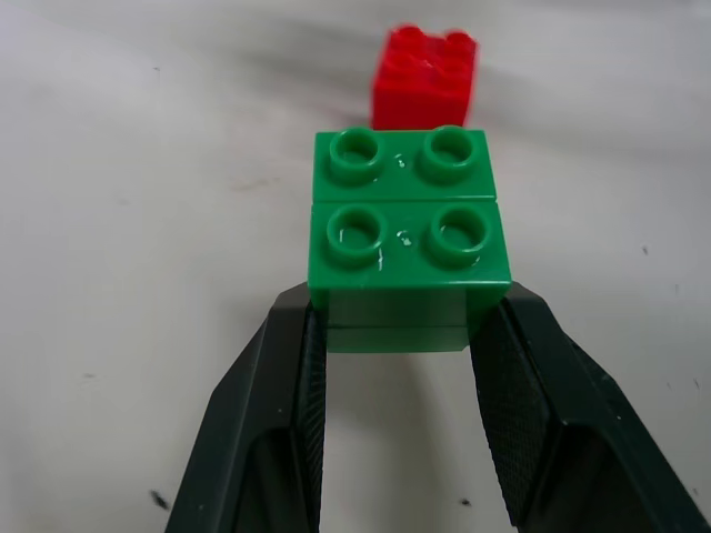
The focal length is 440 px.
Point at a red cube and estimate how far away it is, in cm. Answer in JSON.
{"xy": [426, 77], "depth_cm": 14.0}
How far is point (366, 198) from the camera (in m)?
0.084
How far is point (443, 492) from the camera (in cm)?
10.3
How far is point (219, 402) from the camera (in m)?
0.066
